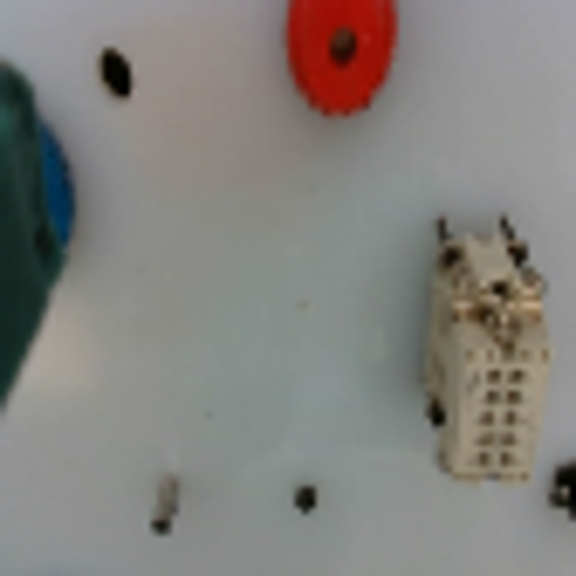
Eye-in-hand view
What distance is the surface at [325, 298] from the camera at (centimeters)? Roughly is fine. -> 31 centimeters.
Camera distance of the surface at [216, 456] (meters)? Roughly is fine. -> 0.35 meters.
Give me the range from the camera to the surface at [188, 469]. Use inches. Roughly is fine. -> 14 inches.
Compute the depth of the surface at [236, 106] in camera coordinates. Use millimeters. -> 281 millimeters.
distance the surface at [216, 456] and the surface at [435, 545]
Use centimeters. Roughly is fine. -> 18 centimeters.
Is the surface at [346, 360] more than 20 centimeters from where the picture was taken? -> Yep.
